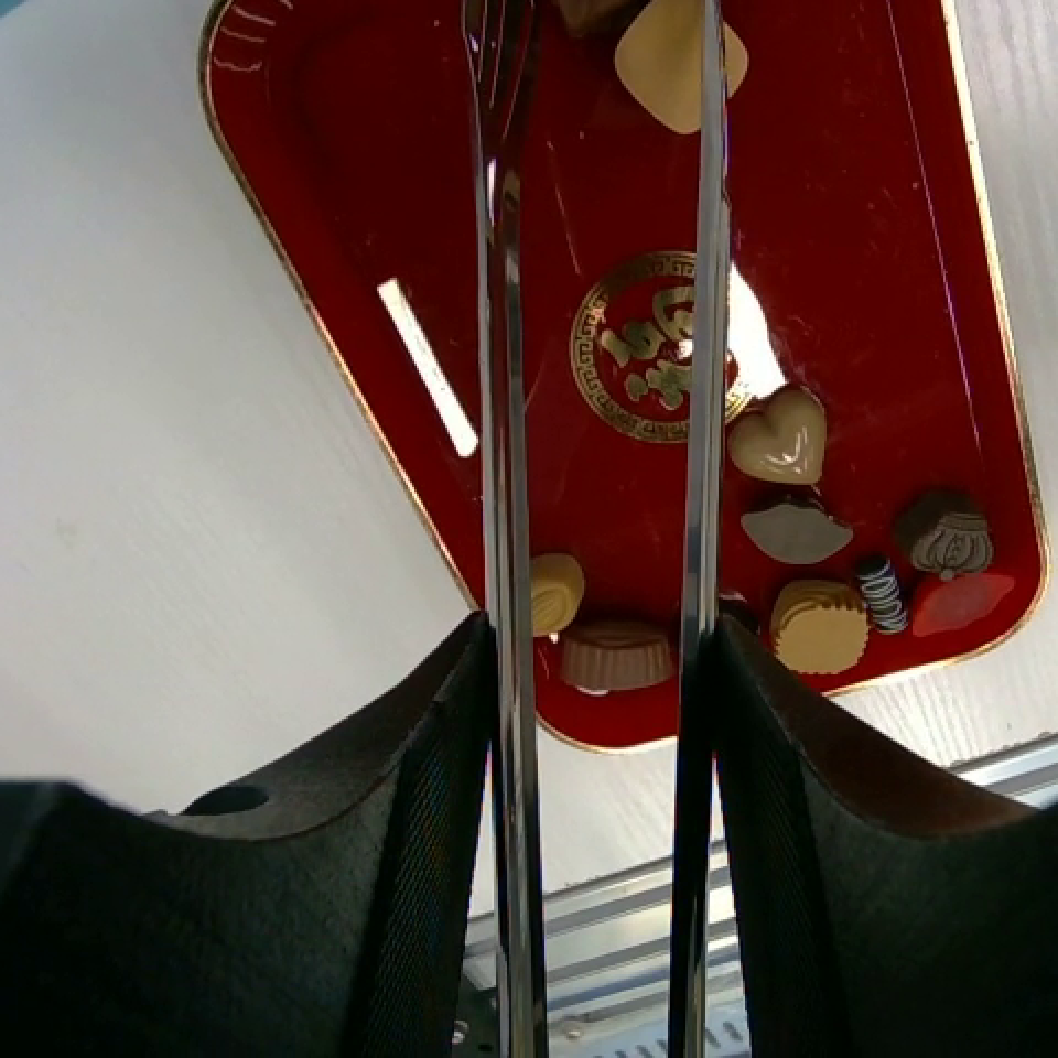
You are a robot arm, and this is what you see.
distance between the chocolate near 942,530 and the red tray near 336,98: 20.2cm
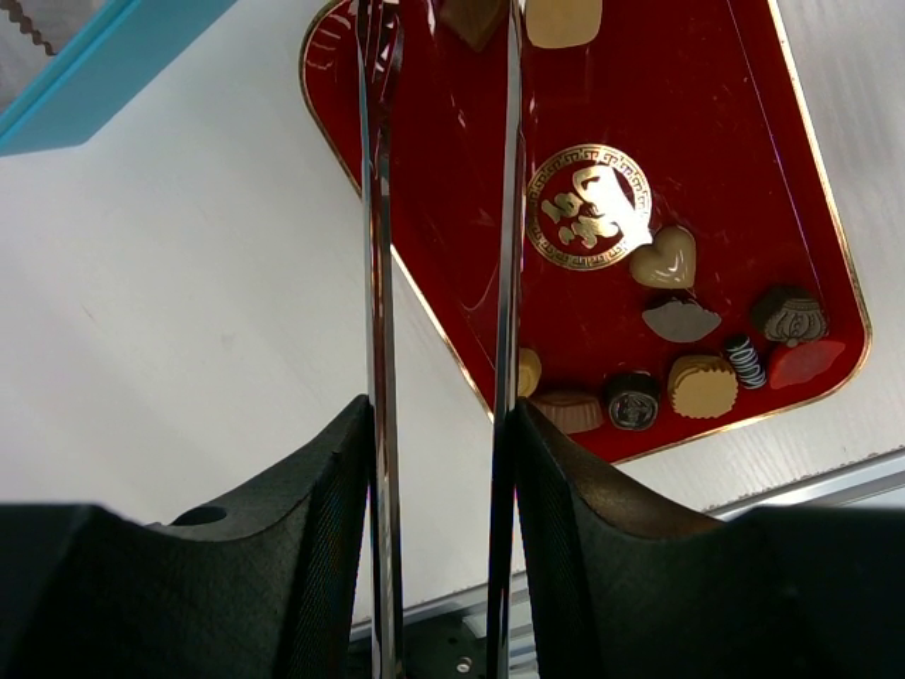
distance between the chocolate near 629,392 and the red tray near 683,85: 13.4cm
